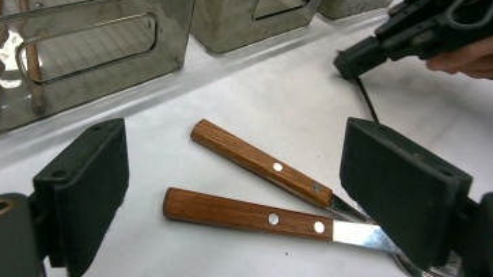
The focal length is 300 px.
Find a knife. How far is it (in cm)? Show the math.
Location: (193, 207)
Endpoints: (281, 233), (285, 209)
Size in the image = √((285 − 281)² + (233 − 209)²) = 24 px
True size ≈ 1.3 cm
Depth = focal length × true size / size in the image = 300 × 1.3 / 24 = 16.2 cm
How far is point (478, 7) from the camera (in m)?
0.209
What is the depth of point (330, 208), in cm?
18.2
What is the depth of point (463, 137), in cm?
26.8
